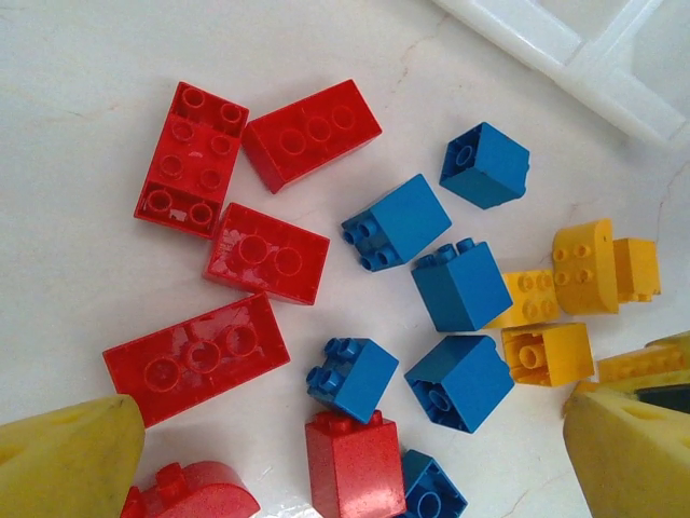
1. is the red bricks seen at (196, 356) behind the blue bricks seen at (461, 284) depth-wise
No
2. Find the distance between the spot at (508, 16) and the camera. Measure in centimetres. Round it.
About 26 centimetres
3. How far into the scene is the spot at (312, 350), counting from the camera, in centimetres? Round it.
About 21 centimetres
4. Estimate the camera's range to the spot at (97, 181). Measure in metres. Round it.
About 0.18 metres
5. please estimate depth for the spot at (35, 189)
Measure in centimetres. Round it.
About 17 centimetres
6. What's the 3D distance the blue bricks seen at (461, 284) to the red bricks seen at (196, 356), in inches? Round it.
About 5 inches
